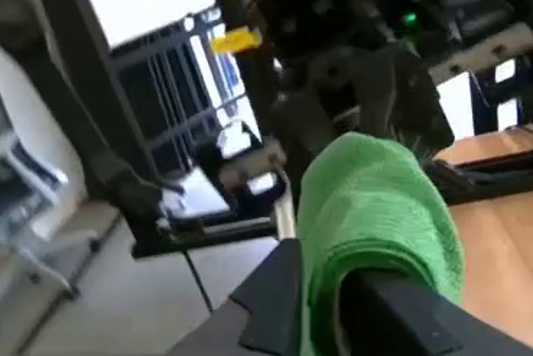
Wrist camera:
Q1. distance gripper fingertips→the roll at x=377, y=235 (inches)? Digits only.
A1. 1.0

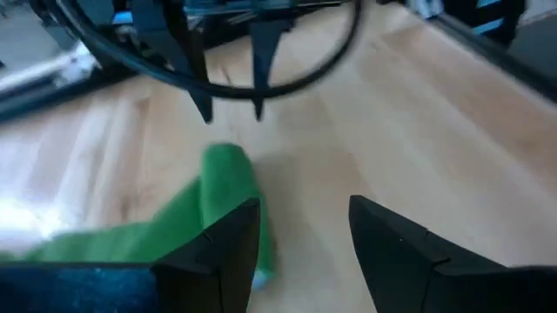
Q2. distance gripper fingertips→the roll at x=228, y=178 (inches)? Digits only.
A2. 3.7

